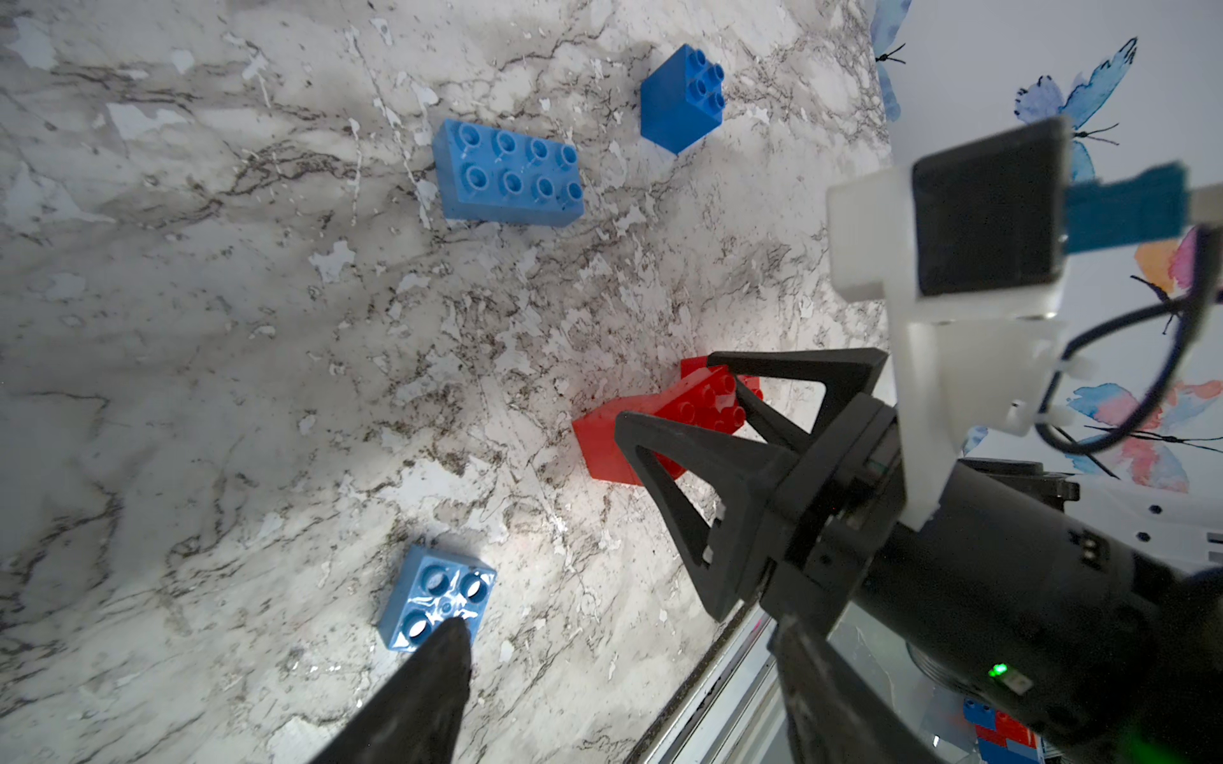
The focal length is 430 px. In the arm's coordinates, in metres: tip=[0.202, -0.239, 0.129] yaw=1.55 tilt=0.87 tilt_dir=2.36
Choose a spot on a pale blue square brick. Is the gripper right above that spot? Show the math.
Pale blue square brick: pixel (430, 589)
Where the gripper would land: (443, 539)
Offset right in the image ≈ -0.010 m
Offset up in the image ≈ -0.014 m
Image right, in the arm's axes = (cos(yaw), sin(yaw)) = (cos(1.55), sin(1.55)) = (0.021, 1.000)
Image up, in the arm's axes = (-sin(yaw), cos(yaw)) = (-1.000, 0.021)
Move = offset right × image right + offset up × image up = -0.010 × (0.021, 1.000) + (-0.014) × (-1.000, 0.021) = (0.014, -0.010) m
Target = tip + move = (0.202, -0.239) + (0.014, -0.010) = (0.216, -0.249) m
Distance to move = √(0.014² + (-0.010)²) = 0.017 m
Lined up (within 0.02 m)? 0.017 < 0.02, so yes
